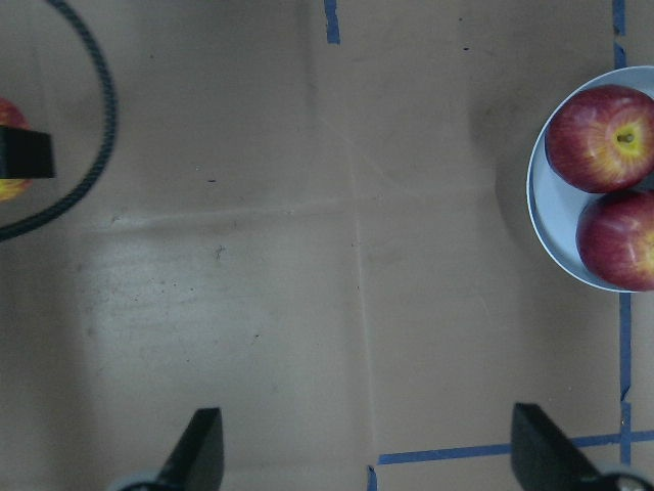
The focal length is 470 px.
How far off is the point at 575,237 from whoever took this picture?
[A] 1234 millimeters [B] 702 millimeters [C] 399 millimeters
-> [C]
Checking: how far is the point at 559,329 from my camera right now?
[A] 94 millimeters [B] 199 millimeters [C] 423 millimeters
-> [C]
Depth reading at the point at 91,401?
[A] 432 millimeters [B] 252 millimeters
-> [A]
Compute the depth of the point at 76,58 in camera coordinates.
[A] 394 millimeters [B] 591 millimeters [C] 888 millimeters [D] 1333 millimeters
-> [A]
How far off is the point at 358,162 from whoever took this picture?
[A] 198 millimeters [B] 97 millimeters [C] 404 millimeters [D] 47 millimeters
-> [C]
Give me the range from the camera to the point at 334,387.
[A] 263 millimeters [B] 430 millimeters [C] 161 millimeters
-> [B]
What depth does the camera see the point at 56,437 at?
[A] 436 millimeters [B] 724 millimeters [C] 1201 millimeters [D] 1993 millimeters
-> [A]
